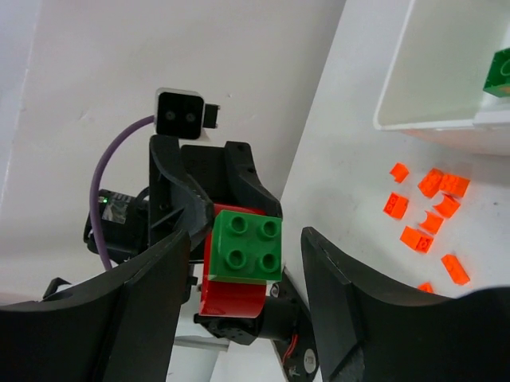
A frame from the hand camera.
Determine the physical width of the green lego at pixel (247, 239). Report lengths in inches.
1.4in

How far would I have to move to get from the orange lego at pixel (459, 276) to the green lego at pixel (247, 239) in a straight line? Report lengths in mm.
197mm

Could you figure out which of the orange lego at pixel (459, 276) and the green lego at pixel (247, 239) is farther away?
the orange lego

